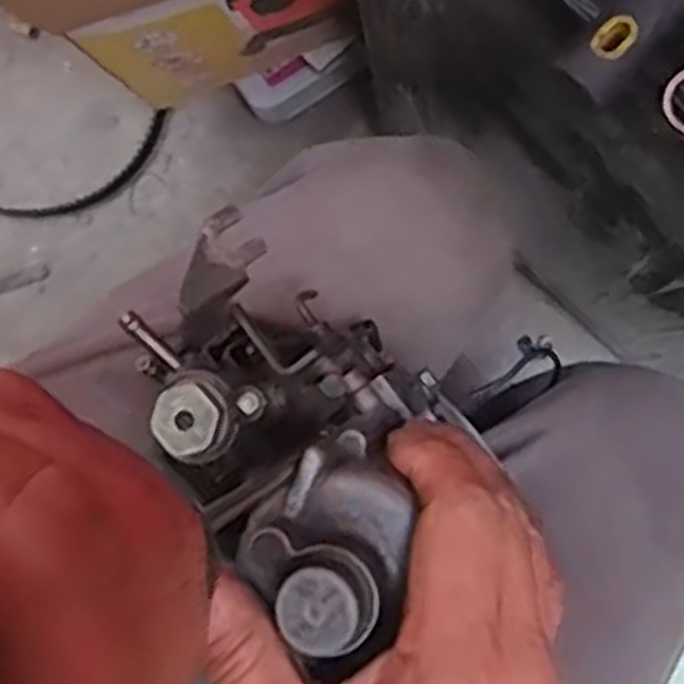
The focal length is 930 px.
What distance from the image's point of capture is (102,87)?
3.293ft

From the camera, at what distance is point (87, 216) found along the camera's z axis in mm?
1009

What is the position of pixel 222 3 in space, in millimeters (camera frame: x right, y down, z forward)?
(-94, -264, 705)

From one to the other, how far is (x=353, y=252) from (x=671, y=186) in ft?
0.550

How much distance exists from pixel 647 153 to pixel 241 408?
9.89 inches

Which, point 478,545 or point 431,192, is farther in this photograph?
point 431,192

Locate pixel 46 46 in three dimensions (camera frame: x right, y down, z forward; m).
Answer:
(-0.325, -0.327, 1.016)

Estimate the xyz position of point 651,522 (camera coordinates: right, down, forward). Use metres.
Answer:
(0.142, 0.081, 0.431)

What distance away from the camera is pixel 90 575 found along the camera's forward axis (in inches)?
4.67

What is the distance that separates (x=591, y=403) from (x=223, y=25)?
0.459 m

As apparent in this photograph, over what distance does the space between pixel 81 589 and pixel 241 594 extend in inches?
7.26

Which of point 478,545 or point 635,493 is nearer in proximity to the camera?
point 478,545

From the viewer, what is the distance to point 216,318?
0.337m

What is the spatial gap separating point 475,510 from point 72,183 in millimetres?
811

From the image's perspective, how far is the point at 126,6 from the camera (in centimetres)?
66.5

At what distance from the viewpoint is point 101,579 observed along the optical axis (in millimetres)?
120

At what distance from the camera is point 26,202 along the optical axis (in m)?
1.001

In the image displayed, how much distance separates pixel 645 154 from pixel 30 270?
0.751 meters

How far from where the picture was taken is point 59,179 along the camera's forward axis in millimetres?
995

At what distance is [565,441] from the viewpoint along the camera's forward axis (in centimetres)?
45.5
